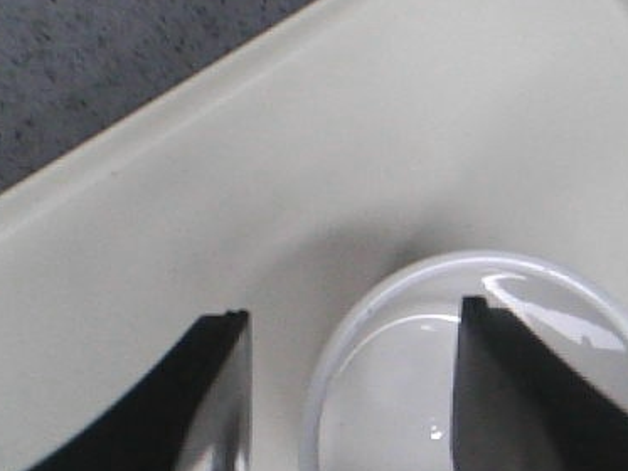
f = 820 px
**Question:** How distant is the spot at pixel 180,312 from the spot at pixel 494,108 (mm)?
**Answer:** approx 136 mm

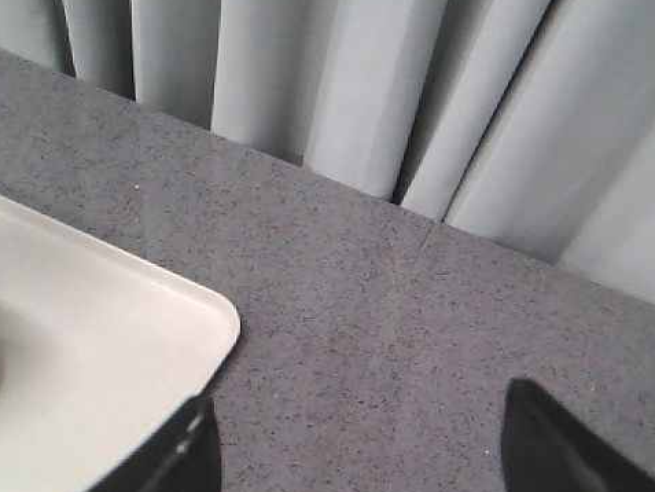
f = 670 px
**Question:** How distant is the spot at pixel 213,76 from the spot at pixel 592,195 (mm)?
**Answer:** approx 377 mm

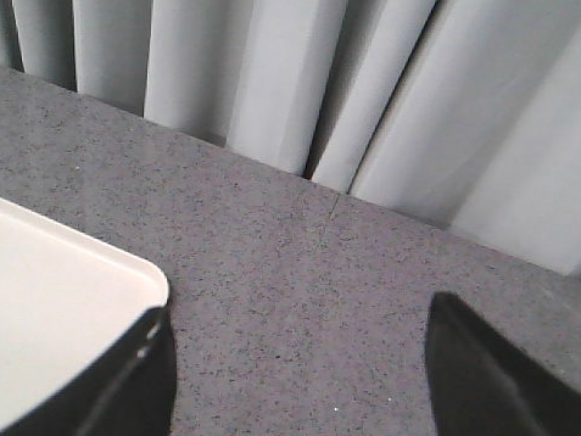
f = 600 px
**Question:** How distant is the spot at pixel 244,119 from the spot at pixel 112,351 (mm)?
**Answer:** approx 557 mm

